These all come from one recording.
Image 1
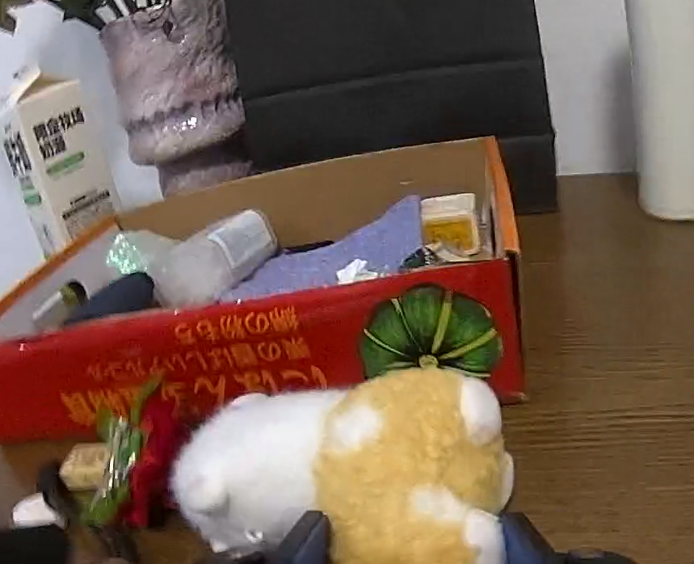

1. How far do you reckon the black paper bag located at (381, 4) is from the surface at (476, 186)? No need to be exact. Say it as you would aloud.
One hundred sixty-three millimetres
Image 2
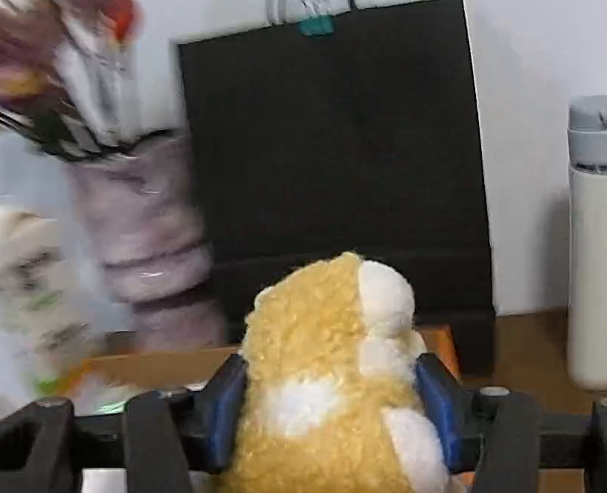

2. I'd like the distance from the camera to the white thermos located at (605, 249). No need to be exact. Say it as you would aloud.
Three hundred sixty-nine millimetres
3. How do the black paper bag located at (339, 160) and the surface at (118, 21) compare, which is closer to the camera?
The surface at (118, 21)
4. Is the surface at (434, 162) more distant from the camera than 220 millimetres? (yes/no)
Yes
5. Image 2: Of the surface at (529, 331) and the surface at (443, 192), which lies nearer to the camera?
The surface at (443, 192)
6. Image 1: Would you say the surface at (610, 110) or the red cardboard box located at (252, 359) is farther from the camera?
The surface at (610, 110)
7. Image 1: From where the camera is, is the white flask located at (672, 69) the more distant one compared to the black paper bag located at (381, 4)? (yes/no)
No
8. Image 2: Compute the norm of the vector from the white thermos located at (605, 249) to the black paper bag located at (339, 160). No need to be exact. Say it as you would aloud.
Two hundred eighteen millimetres
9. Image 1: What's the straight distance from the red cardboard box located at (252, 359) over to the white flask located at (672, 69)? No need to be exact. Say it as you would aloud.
Three hundred thirty-two millimetres
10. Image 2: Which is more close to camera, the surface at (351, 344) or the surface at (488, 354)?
The surface at (351, 344)
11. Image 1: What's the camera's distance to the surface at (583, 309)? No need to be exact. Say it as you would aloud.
Three hundred eleven millimetres
